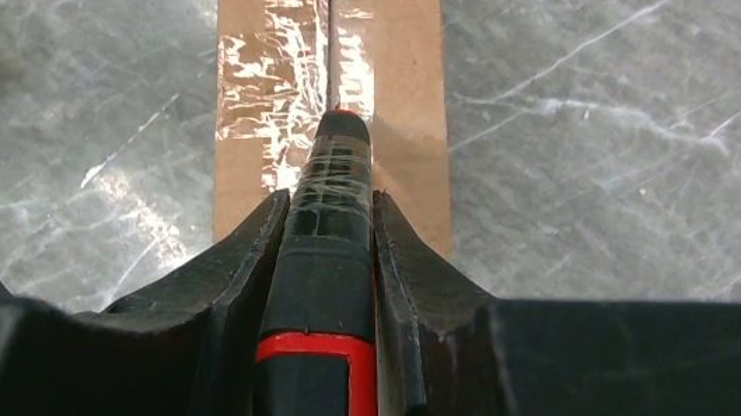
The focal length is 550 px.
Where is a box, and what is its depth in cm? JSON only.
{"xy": [308, 45], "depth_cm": 24.7}
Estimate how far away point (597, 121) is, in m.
0.46
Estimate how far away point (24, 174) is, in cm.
46.8
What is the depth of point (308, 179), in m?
0.13
